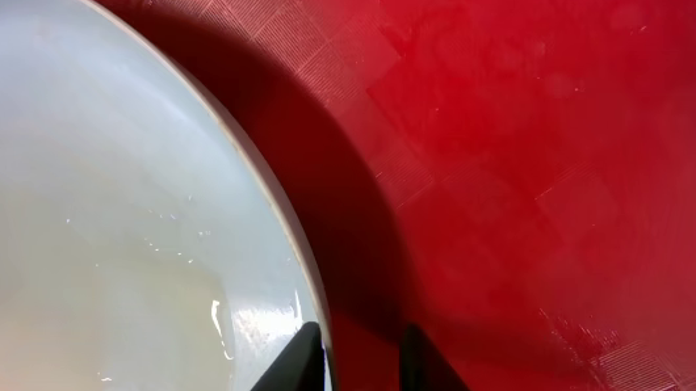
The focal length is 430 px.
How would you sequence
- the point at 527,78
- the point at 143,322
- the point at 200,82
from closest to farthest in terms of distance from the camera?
the point at 527,78, the point at 200,82, the point at 143,322

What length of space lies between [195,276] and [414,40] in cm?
8.7

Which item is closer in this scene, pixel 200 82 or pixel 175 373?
pixel 200 82

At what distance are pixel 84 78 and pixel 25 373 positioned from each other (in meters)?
0.11

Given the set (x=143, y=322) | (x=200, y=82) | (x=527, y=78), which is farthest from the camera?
(x=143, y=322)

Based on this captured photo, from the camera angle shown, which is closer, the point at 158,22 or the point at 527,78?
the point at 527,78

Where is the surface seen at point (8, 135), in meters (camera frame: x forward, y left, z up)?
(0.129, 0.102, 0.018)

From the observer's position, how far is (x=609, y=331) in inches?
3.43

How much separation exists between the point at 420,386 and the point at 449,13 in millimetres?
68

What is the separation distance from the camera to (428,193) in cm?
9.1

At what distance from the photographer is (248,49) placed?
3.76 inches

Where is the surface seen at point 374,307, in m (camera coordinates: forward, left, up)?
(0.102, -0.007, -0.027)

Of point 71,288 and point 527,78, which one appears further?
point 71,288

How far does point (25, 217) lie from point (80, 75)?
0.06 m

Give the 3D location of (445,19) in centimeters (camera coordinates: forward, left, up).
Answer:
(8.2, -1.9, 3.5)

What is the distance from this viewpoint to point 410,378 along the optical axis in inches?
3.03

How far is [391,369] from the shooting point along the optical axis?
0.344ft

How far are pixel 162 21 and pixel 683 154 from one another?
0.372 ft

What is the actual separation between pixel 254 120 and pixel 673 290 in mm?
95

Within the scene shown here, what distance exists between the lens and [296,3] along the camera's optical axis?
0.296 feet

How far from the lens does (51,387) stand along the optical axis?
0.15 meters

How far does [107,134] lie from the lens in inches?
4.65

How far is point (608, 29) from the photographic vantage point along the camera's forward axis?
0.244ft
